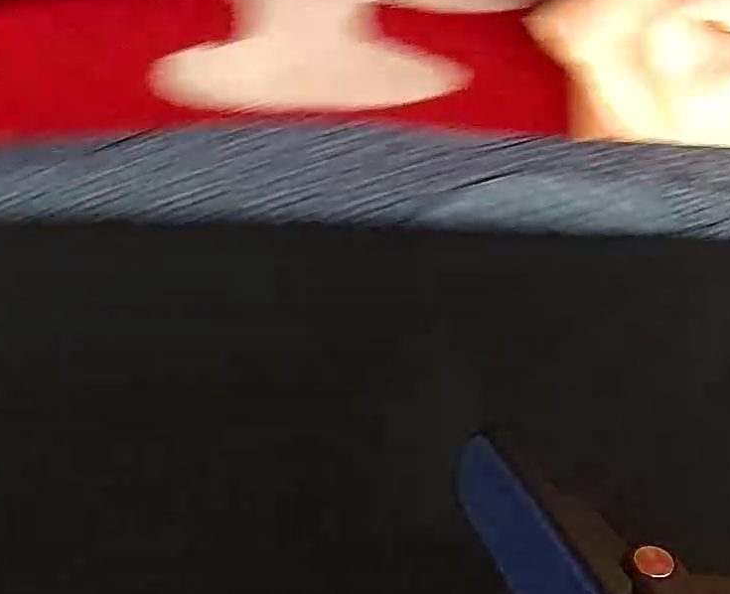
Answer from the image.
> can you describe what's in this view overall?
most of the view is a very dark, nearly black area, with a streaky grey-blue band above it. along the top there's a blurry red area with a pale shape on it and a bright, skin-toned patch at the right. a blue-tipped tool with a round coppery pivot pokes in at the bottom right.
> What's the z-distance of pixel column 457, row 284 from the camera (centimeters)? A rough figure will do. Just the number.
17
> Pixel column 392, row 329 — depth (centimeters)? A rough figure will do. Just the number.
16
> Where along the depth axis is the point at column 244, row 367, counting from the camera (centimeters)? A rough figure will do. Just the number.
16
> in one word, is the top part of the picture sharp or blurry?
blurry
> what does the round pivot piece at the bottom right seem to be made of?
copper-coloured metal, it looks like
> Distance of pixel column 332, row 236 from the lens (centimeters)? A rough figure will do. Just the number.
17
